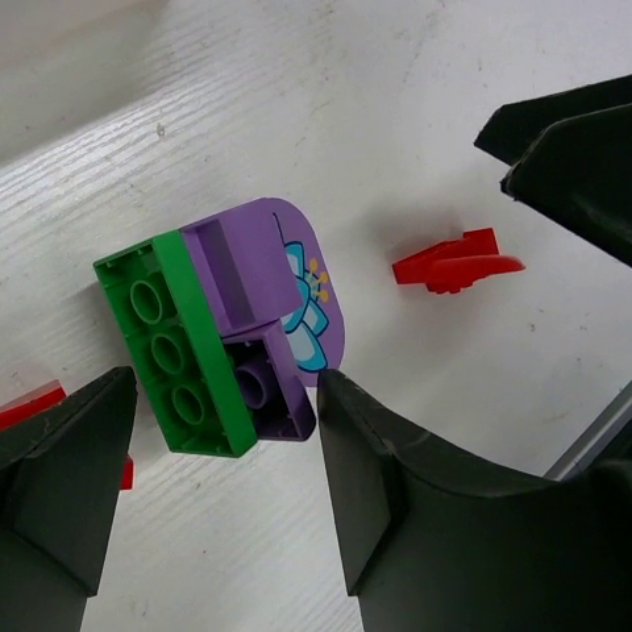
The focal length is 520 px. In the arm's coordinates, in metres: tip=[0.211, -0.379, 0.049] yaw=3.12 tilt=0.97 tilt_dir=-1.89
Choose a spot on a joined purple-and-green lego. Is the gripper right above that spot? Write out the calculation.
Joined purple-and-green lego: at (225, 331)
Where the gripper would land: (232, 379)
Offset right in the image ≈ -0.005 m
Offset up in the image ≈ 0.014 m
Image right, in the arm's axes = (cos(yaw), sin(yaw)) = (cos(3.12), sin(3.12)) = (-1.000, 0.022)
Image up, in the arm's axes = (-sin(yaw), cos(yaw)) = (-0.022, -1.000)
Move = offset right · image right + offset up · image up = -0.005 · (-1.000, 0.022) + 0.014 · (-0.022, -1.000) = (0.005, -0.014) m
New position = tip + move = (0.211, -0.379) + (0.005, -0.014) = (0.216, -0.393) m
Length of the move = √(0.005² + (-0.014)²) = 0.015 m
Lined up (within 0.02 m)? 0.015 < 0.02, so yes
